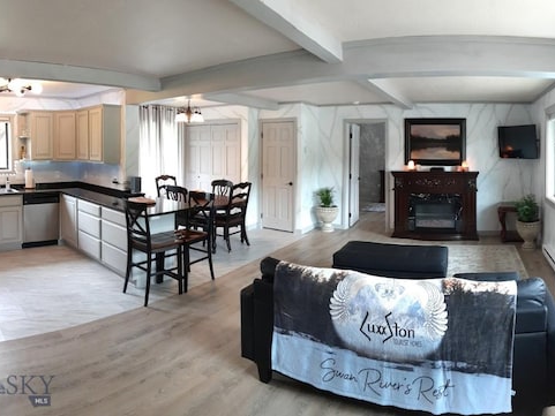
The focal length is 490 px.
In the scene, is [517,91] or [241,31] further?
[517,91]

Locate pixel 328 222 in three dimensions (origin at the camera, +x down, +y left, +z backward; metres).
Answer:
(0.27, -0.91, -8.74)

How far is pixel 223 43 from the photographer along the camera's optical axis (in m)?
4.07

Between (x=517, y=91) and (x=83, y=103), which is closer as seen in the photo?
(x=517, y=91)

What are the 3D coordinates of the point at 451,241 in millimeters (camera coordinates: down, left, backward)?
(541, -2817, -7842)

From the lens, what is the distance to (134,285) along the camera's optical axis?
5212 mm

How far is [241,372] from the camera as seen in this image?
3.26m

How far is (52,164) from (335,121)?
4822mm

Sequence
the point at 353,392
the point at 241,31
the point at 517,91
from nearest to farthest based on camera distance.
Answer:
1. the point at 353,392
2. the point at 241,31
3. the point at 517,91

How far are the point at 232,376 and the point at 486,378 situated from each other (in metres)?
1.57

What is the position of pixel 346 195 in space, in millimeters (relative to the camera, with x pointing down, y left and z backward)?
(-236, -1286, -9031)

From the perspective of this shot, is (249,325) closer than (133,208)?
Yes

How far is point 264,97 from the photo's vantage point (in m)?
7.70

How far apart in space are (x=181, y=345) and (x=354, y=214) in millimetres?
6311

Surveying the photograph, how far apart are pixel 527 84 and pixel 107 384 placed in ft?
18.6

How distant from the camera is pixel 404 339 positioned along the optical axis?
2558mm

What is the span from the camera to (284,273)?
9.55ft

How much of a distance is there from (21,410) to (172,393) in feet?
2.75

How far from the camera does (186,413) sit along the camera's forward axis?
2.76 meters

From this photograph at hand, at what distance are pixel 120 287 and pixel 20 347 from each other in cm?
155

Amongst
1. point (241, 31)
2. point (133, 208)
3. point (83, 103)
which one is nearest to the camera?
point (241, 31)

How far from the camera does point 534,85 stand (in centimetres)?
605

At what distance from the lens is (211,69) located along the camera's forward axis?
5174mm
